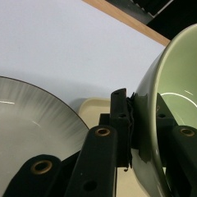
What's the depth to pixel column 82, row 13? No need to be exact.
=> About 14in.
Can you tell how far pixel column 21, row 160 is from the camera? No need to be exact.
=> I'd estimate 6in.
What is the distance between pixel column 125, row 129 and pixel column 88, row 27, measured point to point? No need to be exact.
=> About 12in.
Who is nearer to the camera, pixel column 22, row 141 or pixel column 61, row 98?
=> Should be pixel column 22, row 141.
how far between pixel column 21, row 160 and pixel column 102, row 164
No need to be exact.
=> ~5in
